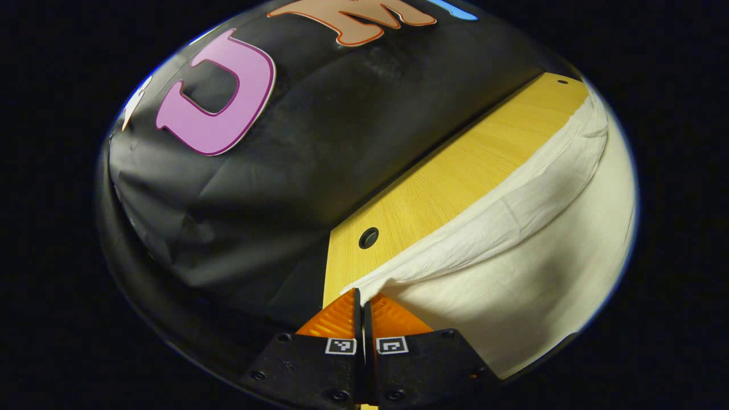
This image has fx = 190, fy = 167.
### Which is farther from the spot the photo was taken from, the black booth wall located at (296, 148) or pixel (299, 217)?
The more distant is pixel (299, 217).

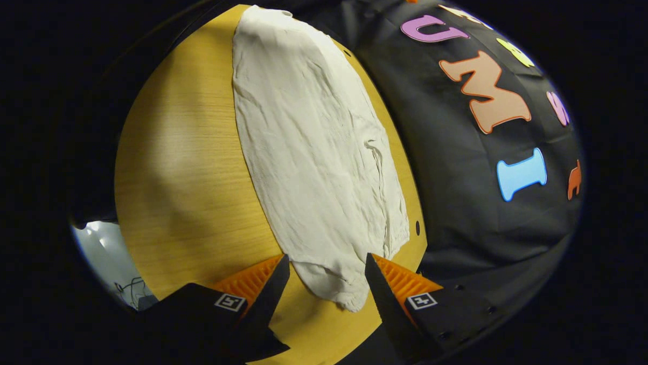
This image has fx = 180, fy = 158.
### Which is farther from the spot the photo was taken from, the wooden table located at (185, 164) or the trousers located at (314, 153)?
The more distant is the trousers.

